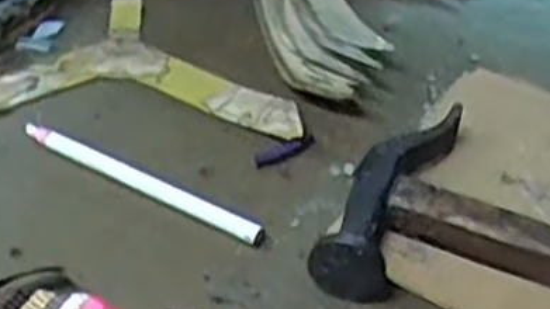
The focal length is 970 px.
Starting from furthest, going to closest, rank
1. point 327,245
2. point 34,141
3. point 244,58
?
point 244,58 > point 34,141 > point 327,245

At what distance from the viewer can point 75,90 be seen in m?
0.51

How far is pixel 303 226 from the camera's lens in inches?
17.22

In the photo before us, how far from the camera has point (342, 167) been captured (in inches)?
18.33

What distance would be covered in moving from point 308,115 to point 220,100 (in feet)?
0.16

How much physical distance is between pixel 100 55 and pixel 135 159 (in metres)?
0.09

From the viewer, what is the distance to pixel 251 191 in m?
0.45

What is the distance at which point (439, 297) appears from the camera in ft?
1.35

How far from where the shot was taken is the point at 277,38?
53.2cm

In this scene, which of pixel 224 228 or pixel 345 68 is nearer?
pixel 224 228

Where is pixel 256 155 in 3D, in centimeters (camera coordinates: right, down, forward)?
(-0.9, 0.0, 47.4)

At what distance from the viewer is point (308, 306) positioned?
40.4cm

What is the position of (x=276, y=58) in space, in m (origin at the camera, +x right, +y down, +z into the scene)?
(0.001, -0.052, 0.525)

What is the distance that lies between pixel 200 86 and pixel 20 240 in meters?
0.13

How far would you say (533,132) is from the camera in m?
0.48

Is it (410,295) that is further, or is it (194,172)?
(194,172)

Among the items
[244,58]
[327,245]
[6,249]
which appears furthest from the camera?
[244,58]

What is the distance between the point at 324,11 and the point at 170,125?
109 mm

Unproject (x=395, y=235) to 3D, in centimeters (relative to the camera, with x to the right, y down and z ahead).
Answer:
(5.4, 3.6, 42.6)

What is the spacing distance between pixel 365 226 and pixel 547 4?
230 millimetres

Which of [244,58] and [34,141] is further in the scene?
[244,58]

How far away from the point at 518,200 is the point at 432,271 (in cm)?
6.3

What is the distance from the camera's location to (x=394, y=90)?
1.687 ft
